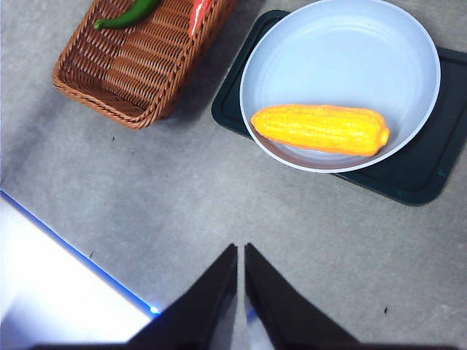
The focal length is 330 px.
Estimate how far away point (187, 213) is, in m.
0.39
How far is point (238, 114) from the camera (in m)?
0.40
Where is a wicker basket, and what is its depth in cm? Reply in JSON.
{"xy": [130, 73], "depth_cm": 46.2}
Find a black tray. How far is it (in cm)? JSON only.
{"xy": [411, 178], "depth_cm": 31.5}
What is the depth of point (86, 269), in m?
0.42
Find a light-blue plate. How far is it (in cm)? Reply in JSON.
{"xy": [362, 54], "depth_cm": 35.9}
